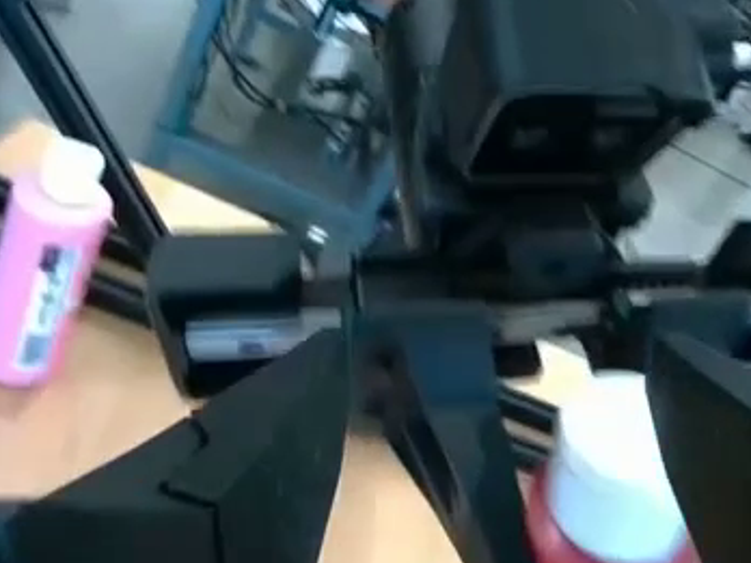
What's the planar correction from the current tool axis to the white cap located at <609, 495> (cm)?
1.6 right / 2.1 down

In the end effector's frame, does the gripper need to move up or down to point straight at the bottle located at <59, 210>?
down

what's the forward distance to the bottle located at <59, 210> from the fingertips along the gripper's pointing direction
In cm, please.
25.3

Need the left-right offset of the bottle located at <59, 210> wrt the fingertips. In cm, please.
21.2 left

